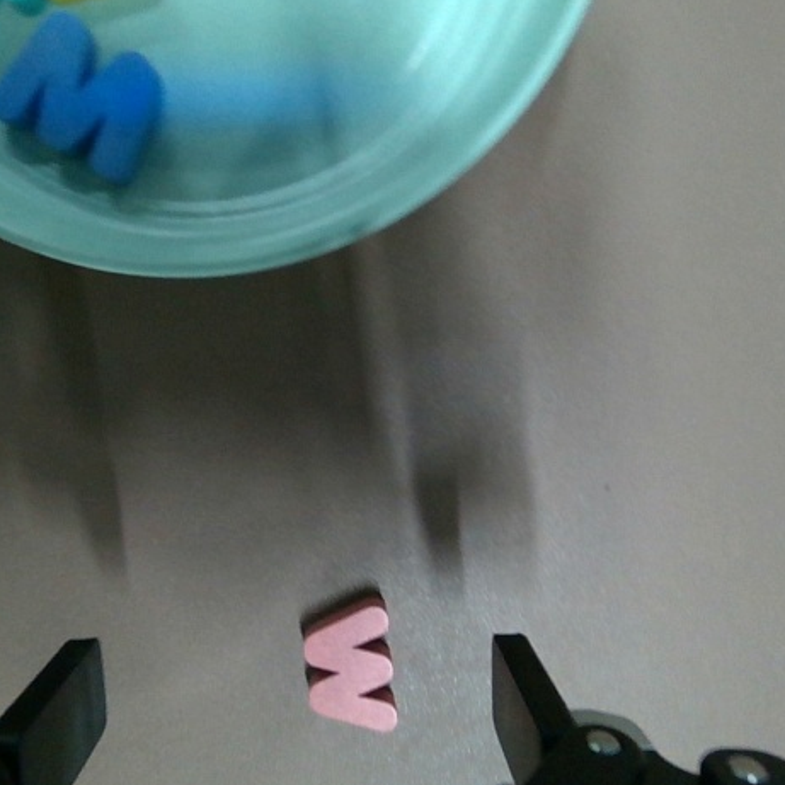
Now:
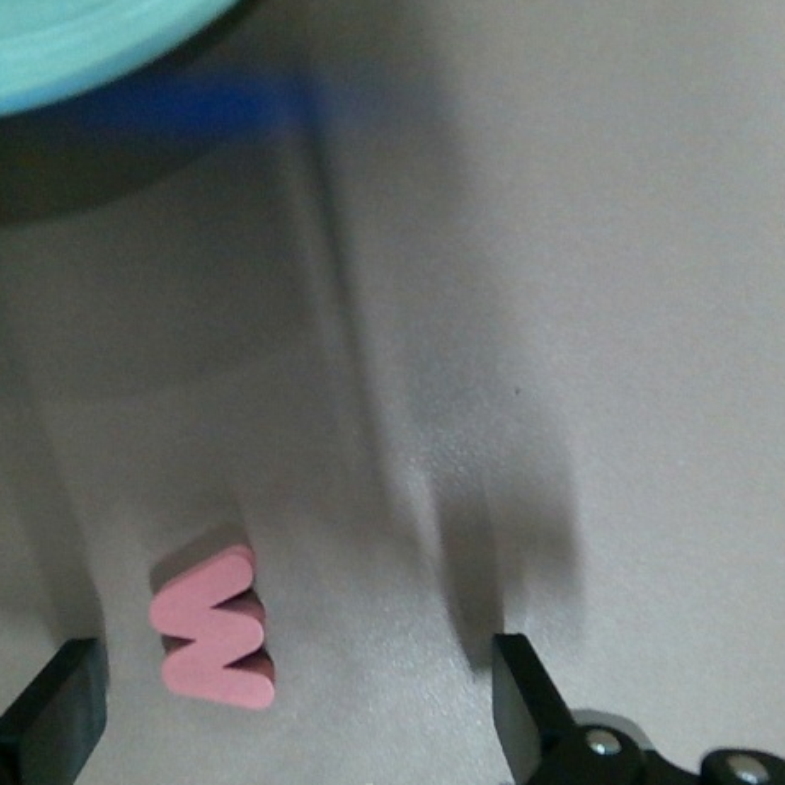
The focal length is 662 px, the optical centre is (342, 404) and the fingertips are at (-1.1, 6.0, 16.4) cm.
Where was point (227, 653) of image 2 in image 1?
[363, 684]
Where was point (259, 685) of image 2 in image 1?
[385, 712]
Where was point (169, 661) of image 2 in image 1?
[316, 688]
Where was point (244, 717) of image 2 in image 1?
[370, 737]
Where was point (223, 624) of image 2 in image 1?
[362, 661]
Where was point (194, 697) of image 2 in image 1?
[333, 718]
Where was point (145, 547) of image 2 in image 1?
[299, 595]
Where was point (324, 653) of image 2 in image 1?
[436, 689]
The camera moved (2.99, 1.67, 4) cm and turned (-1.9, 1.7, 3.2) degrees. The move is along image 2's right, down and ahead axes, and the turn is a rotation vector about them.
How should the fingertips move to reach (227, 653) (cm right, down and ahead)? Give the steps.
Same point in image 1: (363, 684)
Lens distortion: small
Without the rotation = (363, 684) rotated by (1.9, -1.7, -3.2) degrees = (358, 657)
Parallax in x = 358 − 227 = 131 px
Pixels from centre = 358 − 342 = 16 px
Depth = (focal length × move right − pixels from centre × move ahead) / parallax = (662 × 2.99 − 16 × 4) / 131 = (1979.38 − 64) / 131 = 1915.38 / 131 = 14.6 cm
Right of the camera = (x − centre x) × depth / focal length = (227 − 342) × 14.6 / 662 = -2.5 cm
Down from the camera = (y − centre y) × depth / focal length = (653 − 404) × 14.6 / 662 = 5.5 cm
Offset = (right, down, depth) − fingertips = (-2.5, 5.5, 14.6) − (-1.1, 6.0, 16.4) = (-1.4, -0.5, -1.8) cm
Would the fingertips close on that exact spot? yes
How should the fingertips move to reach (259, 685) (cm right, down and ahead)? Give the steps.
Same point in image 1: (385, 712)
Lens distortion: small
Without the rotation = (385, 712) rotated by (1.9, -1.7, -3.2) degrees = (381, 683)
Parallax in x = 381 − 259 = 122 px
Pixels from centre = 381 − 342 = 39 px
Depth = (focal length × move right − pixels from centre × move ahead) / parallax = (662 × 2.99 − 39 × 4) / 122 = (1979.38 − 156) / 122 = 1823.38 / 122 = 14.9 cm
Right of the camera = (x − centre x) × depth / focal length = (259 − 342) × 14.9 / 662 = -1.9 cm
Down from the camera = (y − centre y) × depth / focal length = (685 − 404) × 14.9 / 662 = 6.3 cm
Offset = (right, down, depth) − fingertips = (-1.9, 6.3, 14.9) − (-1.1, 6.0, 16.4) = (-0.8, 0.3, -1.5) cm
Would the fingertips close on that exact spot? yes
